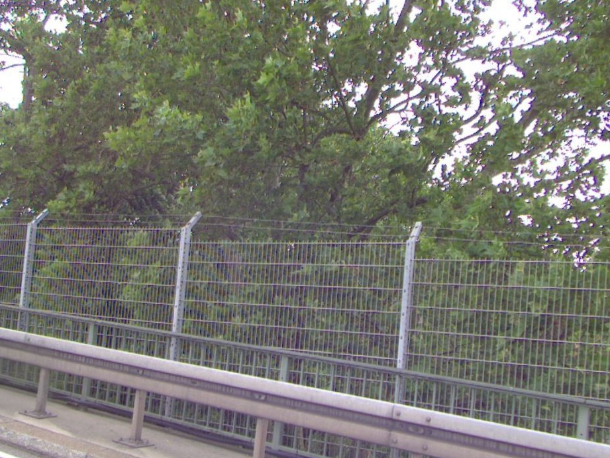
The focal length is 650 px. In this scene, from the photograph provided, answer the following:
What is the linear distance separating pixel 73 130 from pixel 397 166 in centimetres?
739

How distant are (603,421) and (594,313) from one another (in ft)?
3.37

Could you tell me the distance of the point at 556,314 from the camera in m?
5.82

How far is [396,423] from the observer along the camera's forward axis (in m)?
4.70

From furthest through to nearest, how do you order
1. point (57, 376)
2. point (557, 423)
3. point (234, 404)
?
1. point (57, 376)
2. point (557, 423)
3. point (234, 404)

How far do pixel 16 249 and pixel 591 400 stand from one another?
701 inches

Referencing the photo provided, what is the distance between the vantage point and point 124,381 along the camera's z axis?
5833 mm

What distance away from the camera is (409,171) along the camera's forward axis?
7310 mm

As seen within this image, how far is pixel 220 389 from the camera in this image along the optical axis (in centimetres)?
545

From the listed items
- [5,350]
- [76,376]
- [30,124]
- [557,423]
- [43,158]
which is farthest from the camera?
[30,124]

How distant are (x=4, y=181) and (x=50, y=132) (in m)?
1.91

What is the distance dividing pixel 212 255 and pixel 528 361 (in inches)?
296

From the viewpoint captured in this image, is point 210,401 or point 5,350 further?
point 5,350

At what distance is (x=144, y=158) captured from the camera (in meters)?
9.19

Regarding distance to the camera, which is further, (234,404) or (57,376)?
(57,376)

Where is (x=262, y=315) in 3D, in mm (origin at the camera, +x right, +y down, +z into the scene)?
(-522, 1015, 7916)

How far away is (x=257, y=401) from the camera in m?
5.22

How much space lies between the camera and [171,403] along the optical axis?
673cm

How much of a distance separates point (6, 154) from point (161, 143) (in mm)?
4867

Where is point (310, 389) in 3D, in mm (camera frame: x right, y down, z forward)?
(39, 1196, 4987)

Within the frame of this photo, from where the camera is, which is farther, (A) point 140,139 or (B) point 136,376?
(A) point 140,139

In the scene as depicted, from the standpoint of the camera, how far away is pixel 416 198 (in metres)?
8.83

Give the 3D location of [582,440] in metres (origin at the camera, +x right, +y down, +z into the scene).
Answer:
(2.14, 1.58, 5.08)
